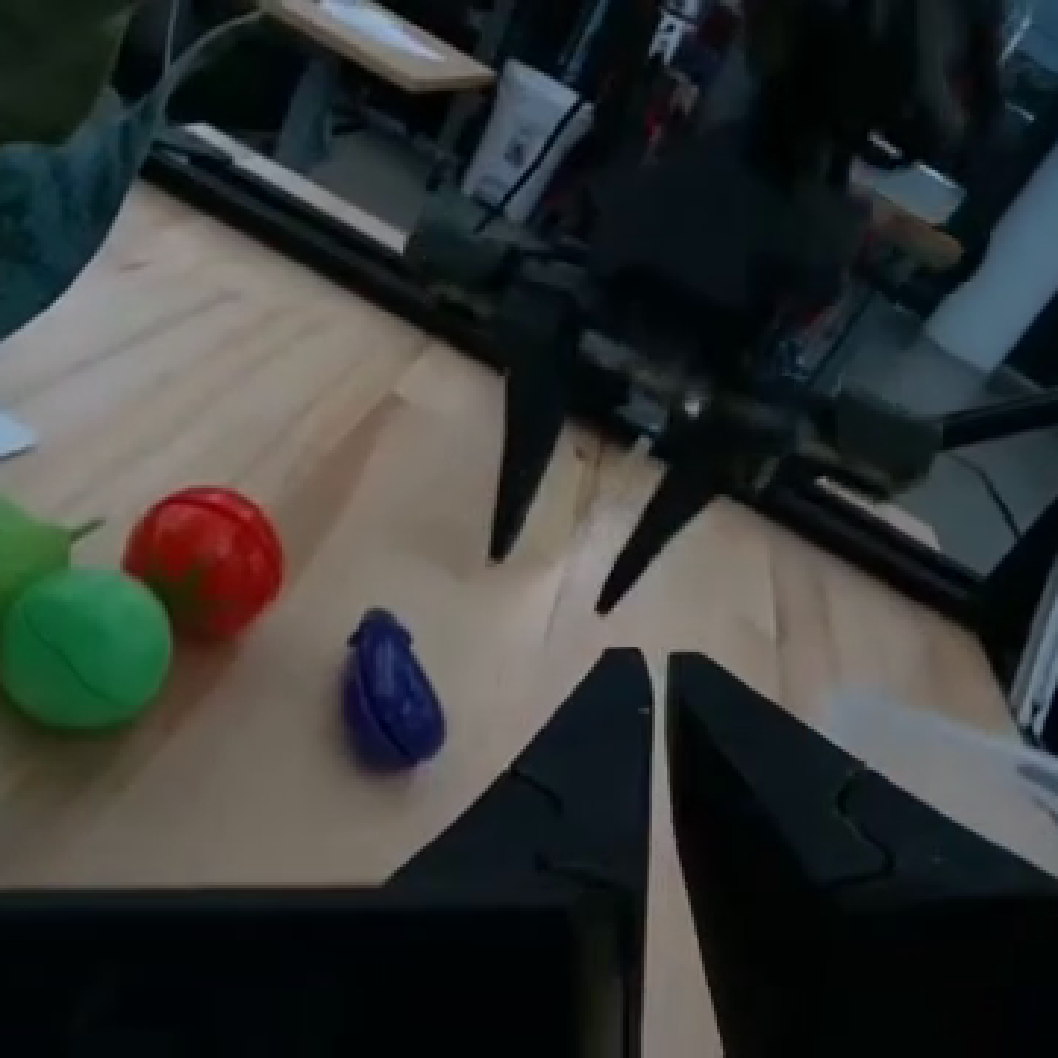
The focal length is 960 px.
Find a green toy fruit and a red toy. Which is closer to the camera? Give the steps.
Green toy fruit: at (86, 636), depth ≈ 27.8 cm
Red toy: at (204, 556), depth ≈ 32.6 cm
Compare the depths: 27.8 < 32.6
Closer to the camera: green toy fruit
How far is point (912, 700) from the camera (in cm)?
60.8
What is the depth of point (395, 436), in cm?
55.0
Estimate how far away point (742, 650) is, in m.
0.552
